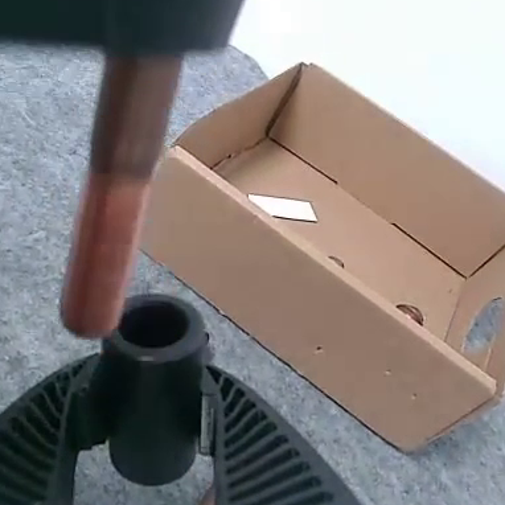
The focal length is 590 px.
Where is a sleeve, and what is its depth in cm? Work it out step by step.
Position in the image: (151, 372)
Edges: (90, 382), (202, 395)
Size in pixels = √((202 − 90)² + (395 − 382)²) = 113 px
Physical size ≈ 2.2 cm
Depth = focal length × physical size ÷ size in pixels = 590 × 2.2 ÷ 113 = 11.5 cm
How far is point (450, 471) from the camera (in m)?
0.314
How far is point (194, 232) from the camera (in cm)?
30.5
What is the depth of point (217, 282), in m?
0.315
